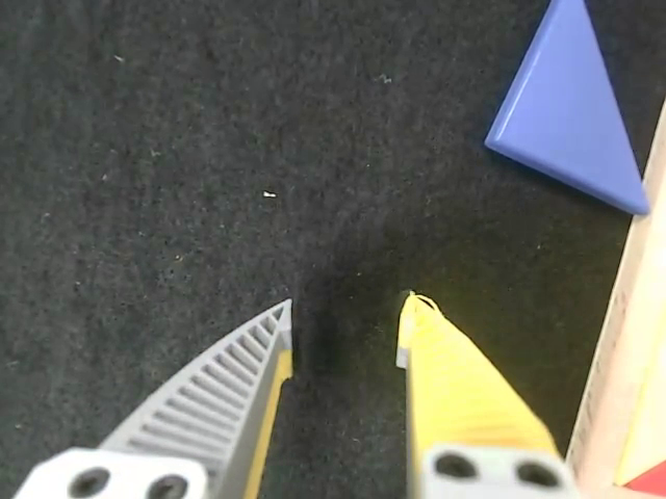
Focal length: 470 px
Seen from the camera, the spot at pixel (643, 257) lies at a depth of 5.2 in.
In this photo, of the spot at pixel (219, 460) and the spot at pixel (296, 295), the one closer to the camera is the spot at pixel (219, 460).
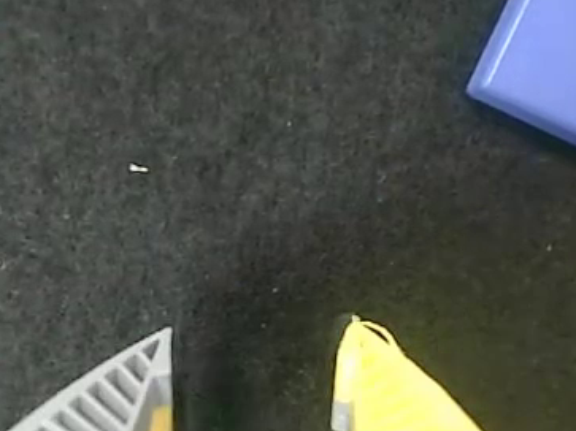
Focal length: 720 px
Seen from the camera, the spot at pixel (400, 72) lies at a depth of 5.4 in.
